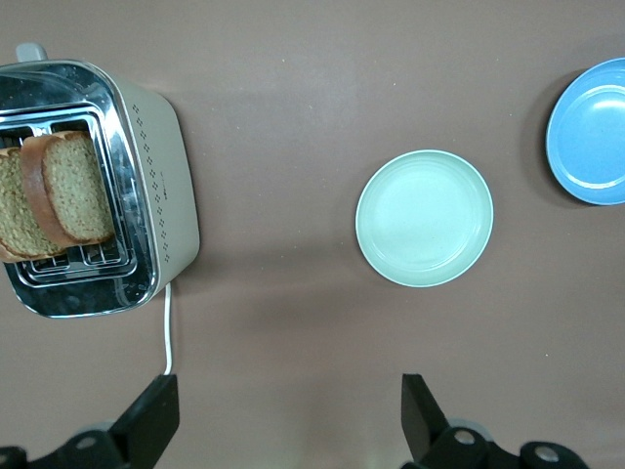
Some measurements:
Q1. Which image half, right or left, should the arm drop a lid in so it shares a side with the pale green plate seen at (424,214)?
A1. right

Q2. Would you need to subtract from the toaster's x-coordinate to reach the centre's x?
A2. no

